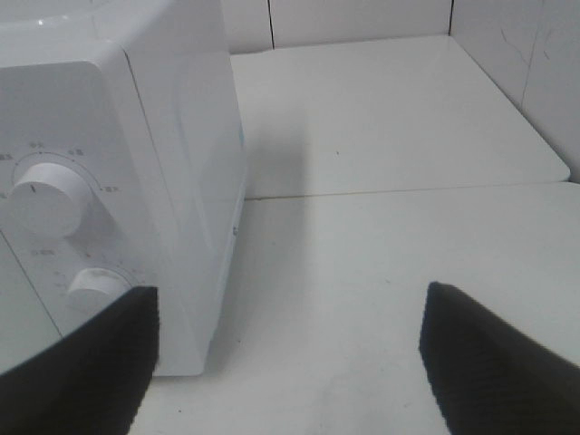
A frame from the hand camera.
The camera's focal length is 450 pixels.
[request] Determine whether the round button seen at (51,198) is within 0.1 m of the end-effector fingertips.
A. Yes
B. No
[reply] B.
